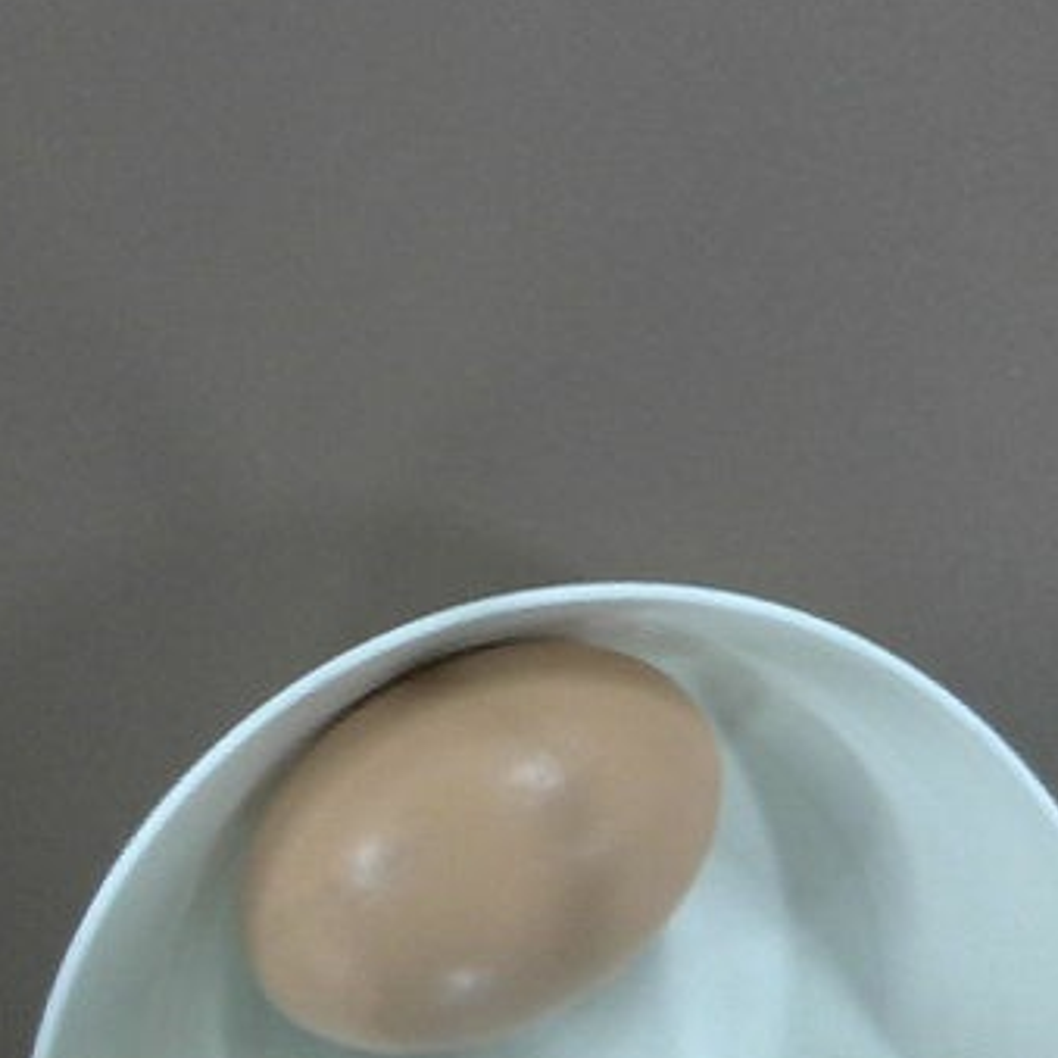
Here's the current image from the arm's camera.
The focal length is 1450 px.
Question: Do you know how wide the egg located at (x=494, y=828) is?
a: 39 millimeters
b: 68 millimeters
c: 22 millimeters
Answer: a

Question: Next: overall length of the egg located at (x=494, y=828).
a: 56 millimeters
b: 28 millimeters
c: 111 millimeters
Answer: a

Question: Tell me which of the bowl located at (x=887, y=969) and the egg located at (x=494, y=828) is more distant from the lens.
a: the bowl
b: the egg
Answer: a

